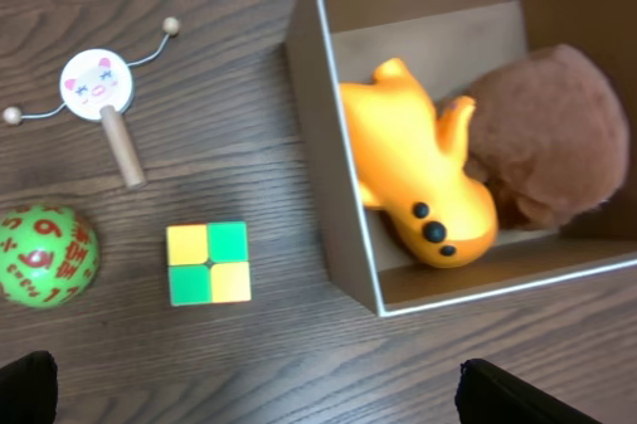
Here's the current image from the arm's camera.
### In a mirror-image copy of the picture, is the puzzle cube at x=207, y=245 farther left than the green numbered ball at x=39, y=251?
Yes.

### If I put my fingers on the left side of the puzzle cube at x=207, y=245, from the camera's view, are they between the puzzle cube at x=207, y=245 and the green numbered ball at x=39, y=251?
Yes.

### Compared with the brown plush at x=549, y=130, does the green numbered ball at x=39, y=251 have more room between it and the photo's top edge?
Yes.

